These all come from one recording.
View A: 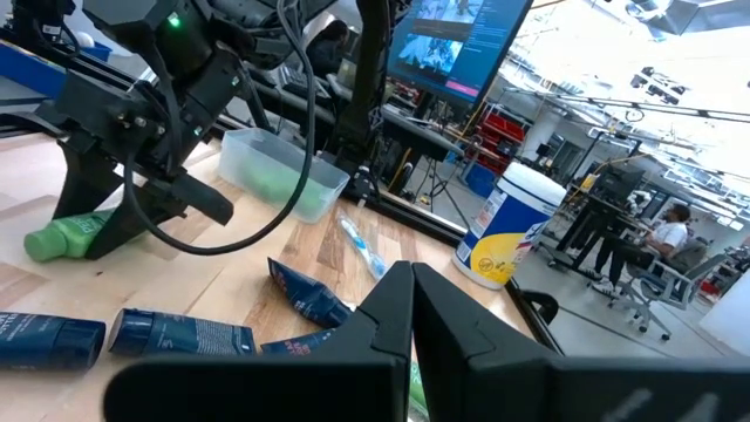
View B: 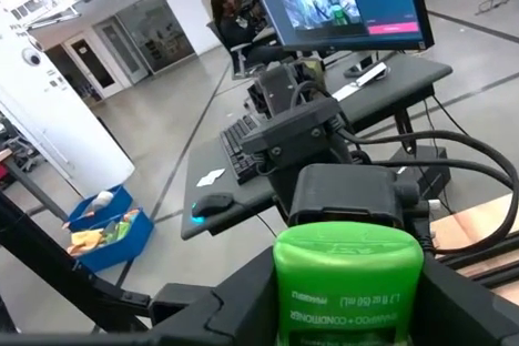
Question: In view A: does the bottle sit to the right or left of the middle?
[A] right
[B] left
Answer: B

